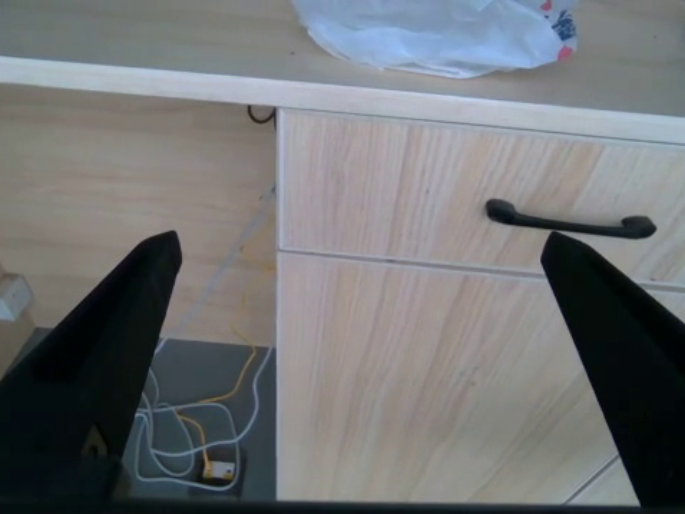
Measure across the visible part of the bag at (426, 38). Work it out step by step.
True size ≈ 18.4 cm
Opposite edges: (314, 38), (575, 38)
Size in the image = 575 − 314 = 261 px
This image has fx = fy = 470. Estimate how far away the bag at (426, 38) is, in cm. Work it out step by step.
Distance = focal length × true size / size in the image = 470 × 18.4 / 261 = 33.1 cm
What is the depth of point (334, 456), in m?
0.663
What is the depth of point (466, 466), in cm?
66.3
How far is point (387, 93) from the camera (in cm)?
31.0
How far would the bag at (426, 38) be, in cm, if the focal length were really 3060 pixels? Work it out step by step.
Distance = focal length × true size / size in the image = 3060 × 18.4 / 261 = 215.7 cm
